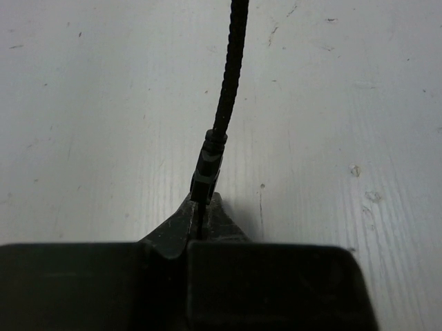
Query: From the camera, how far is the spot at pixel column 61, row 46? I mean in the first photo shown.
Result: Around 8.9 inches.
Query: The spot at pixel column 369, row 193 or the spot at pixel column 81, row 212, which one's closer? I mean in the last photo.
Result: The spot at pixel column 369, row 193.
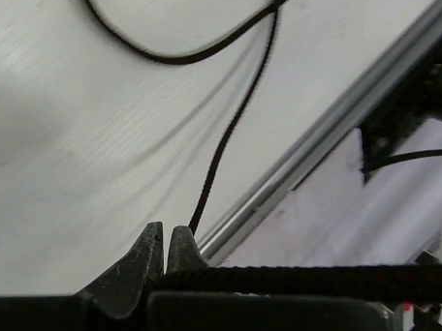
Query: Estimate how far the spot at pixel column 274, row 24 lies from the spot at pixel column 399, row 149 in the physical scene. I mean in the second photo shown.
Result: Around 11.2 inches.
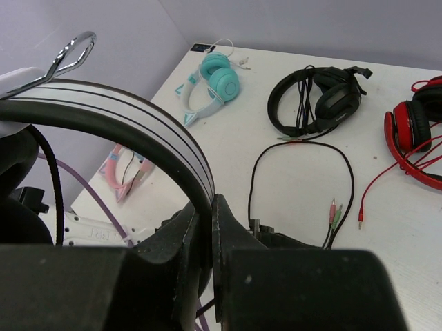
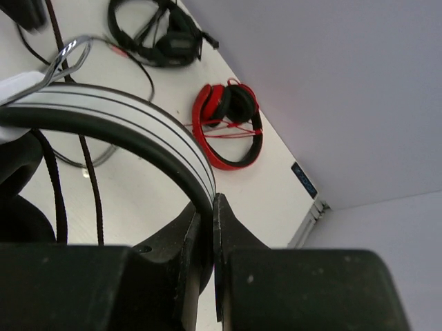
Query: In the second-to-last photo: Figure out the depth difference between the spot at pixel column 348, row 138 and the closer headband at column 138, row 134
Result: Around 17.3 inches.
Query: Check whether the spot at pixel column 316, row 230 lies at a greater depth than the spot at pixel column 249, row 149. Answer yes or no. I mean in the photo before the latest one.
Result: No.
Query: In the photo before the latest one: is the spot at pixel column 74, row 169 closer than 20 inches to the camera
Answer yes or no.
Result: No.
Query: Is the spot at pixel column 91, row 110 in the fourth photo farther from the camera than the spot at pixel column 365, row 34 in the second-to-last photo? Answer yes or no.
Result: No.
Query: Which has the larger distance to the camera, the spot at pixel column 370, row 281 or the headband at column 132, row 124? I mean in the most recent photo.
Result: The headband at column 132, row 124.
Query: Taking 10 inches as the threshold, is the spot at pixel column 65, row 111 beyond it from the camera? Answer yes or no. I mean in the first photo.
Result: No.
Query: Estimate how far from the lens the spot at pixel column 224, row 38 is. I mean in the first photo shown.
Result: Around 7.3 inches.
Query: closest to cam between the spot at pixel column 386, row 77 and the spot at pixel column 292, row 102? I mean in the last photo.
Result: The spot at pixel column 386, row 77.
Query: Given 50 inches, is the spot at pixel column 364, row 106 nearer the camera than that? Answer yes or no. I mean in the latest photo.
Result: Yes.
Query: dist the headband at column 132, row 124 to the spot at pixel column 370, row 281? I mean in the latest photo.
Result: Around 3.3 inches.
